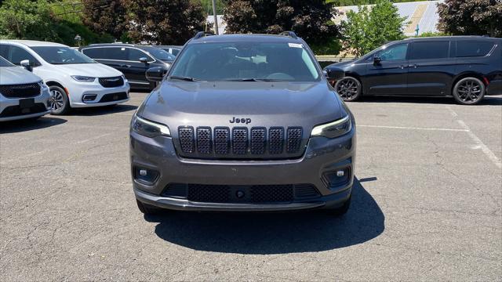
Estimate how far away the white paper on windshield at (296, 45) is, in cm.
523.8
